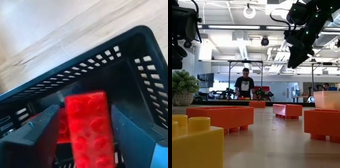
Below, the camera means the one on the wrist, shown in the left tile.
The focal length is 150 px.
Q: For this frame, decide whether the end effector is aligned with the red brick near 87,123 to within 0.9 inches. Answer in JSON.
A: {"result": true}
